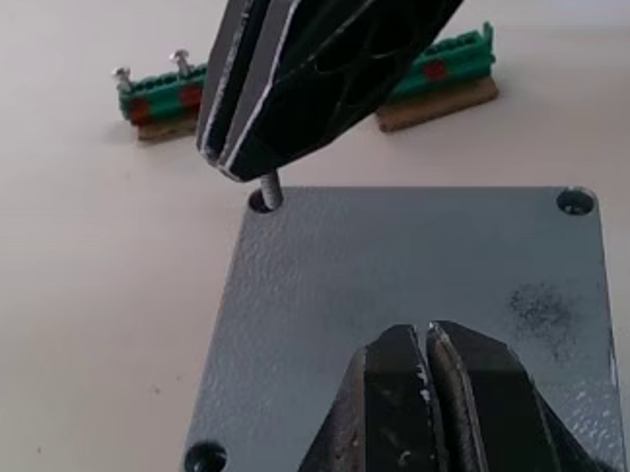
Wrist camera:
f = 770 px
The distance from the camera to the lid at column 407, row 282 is 15 cm.
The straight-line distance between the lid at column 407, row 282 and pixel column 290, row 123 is 4 cm.
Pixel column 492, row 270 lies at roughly 15 cm from the camera.
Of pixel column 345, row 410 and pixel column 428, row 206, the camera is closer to pixel column 345, row 410.
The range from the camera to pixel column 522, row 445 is 7 cm.
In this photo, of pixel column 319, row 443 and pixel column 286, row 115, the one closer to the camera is pixel column 319, row 443.
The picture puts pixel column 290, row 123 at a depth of 12 cm.
